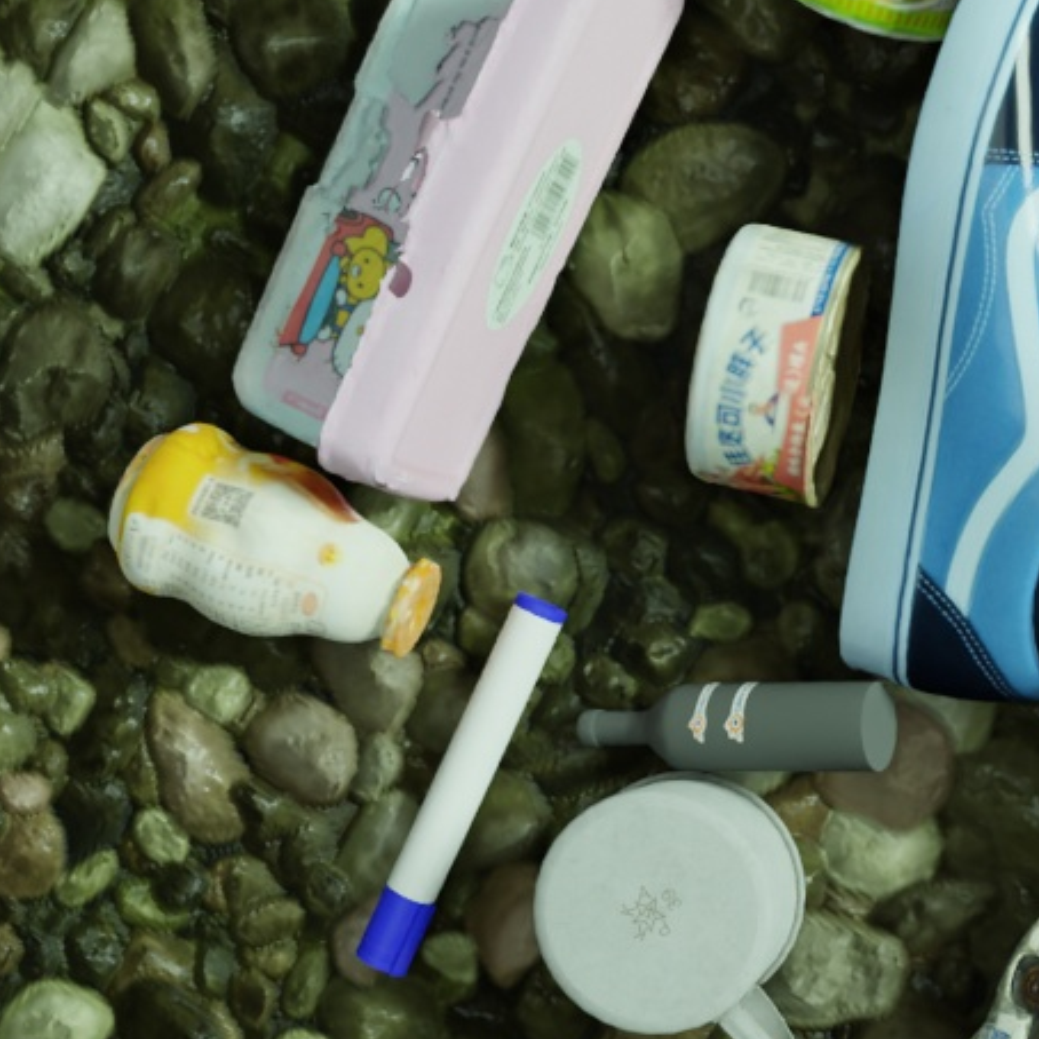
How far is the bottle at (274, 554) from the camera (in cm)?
72.5
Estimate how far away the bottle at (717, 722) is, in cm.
71.3
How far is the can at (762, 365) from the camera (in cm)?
68.4
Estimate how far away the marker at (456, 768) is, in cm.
74.2
